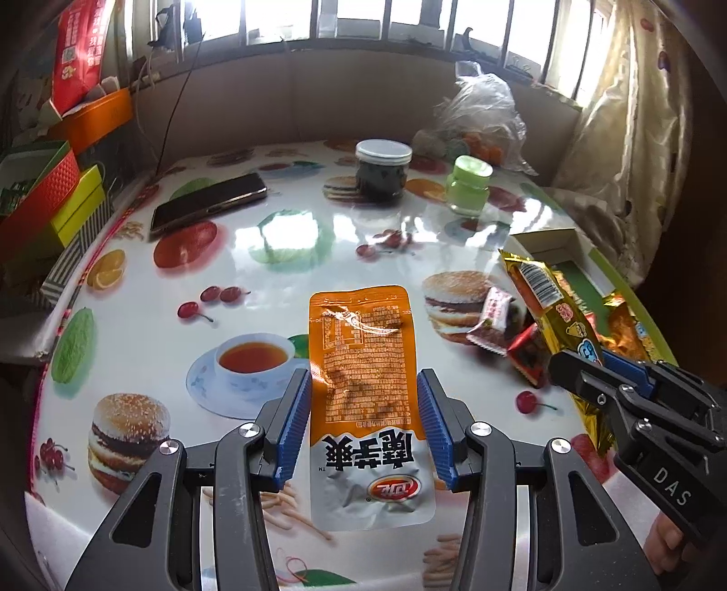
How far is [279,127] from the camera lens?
0.46 metres

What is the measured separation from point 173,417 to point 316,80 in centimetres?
57.3

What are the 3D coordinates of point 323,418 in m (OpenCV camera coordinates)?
(-0.017, 0.050, 0.116)

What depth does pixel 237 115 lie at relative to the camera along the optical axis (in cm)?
41.6

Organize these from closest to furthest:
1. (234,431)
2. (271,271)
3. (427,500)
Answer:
(234,431)
(427,500)
(271,271)

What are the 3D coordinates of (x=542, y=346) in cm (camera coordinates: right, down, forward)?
(14.8, 3.3, 19.2)

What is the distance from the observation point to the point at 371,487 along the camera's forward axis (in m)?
0.10

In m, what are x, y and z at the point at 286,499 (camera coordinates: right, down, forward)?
(-0.044, 0.114, 0.131)

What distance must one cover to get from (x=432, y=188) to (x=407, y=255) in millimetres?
166

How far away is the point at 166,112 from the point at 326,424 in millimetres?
624

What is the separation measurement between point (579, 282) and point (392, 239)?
23.7 centimetres

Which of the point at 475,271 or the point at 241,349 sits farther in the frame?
the point at 475,271

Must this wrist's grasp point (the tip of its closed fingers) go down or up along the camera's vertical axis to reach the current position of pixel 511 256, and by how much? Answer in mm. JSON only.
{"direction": "up", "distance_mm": 64}

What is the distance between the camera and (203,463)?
0.208ft

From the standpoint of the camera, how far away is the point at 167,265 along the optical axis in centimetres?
24.0

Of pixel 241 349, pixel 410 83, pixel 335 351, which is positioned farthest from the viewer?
pixel 410 83

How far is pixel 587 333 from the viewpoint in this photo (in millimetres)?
113

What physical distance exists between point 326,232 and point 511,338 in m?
0.20

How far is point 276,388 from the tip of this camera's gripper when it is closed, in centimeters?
7.5

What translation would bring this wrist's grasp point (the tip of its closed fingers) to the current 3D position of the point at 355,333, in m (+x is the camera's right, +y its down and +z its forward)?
(-0.003, -0.021, 0.007)

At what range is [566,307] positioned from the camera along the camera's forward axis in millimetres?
122

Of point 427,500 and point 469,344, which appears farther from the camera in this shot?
point 469,344

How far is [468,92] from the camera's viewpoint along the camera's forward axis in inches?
13.64

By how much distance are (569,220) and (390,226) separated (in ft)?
1.11

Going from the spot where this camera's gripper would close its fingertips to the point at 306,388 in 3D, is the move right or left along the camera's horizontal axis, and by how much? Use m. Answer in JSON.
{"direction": "left", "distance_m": 0.022}

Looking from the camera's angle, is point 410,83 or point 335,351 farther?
point 410,83

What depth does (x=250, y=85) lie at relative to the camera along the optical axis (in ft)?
1.25
